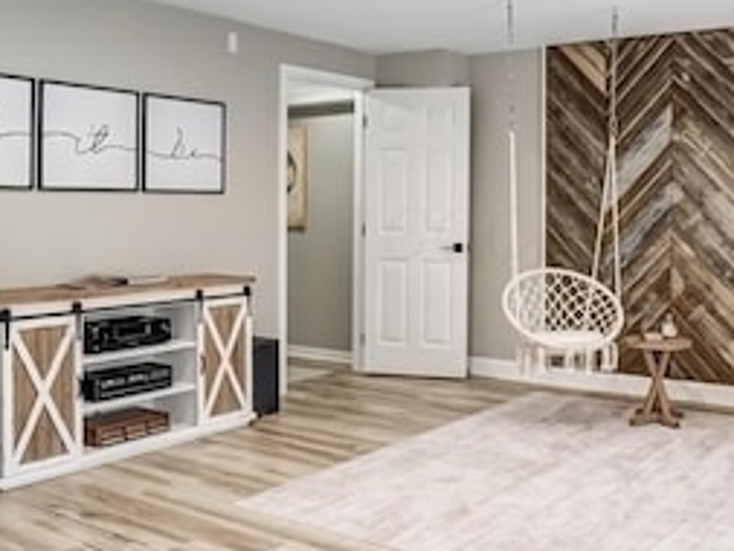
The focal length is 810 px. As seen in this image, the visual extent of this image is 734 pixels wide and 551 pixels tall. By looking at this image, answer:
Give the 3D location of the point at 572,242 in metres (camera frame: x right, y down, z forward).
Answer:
(1.58, -0.25, 5.97)

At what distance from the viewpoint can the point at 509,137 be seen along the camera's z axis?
20.6ft

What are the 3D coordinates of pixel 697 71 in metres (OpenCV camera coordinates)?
(2.31, -1.44, 5.26)

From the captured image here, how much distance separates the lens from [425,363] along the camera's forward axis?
6557mm

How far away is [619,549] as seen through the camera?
10.1 ft

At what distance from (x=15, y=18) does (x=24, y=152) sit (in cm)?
70

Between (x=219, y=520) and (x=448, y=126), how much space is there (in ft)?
12.1

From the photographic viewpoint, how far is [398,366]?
6.69 metres

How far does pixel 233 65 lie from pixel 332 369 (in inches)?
103

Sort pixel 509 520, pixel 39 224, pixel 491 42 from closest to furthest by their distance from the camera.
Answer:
pixel 509 520, pixel 39 224, pixel 491 42

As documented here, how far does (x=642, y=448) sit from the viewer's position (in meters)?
4.37

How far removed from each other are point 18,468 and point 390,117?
11.8 ft

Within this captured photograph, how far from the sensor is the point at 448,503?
372 centimetres

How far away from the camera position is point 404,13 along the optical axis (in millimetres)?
5261

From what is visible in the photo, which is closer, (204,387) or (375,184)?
(204,387)

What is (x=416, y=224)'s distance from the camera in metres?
6.57

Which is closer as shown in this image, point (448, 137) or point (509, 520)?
point (509, 520)

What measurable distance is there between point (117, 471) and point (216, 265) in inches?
62.3

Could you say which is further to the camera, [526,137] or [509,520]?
[526,137]

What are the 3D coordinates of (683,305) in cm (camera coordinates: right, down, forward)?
(224, 22, 542)

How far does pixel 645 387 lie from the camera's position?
565 centimetres

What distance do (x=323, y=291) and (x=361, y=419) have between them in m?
2.23

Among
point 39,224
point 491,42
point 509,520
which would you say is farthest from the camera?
point 491,42
